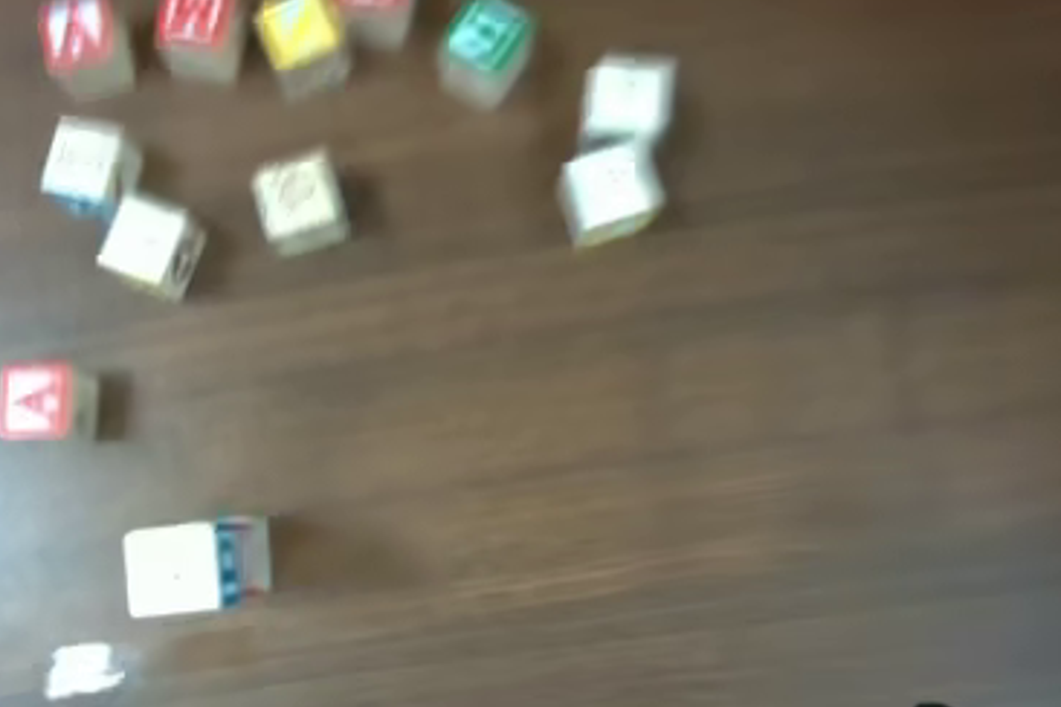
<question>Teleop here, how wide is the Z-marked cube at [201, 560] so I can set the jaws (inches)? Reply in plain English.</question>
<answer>For the Z-marked cube at [201, 560], the width is 1.2 inches.</answer>
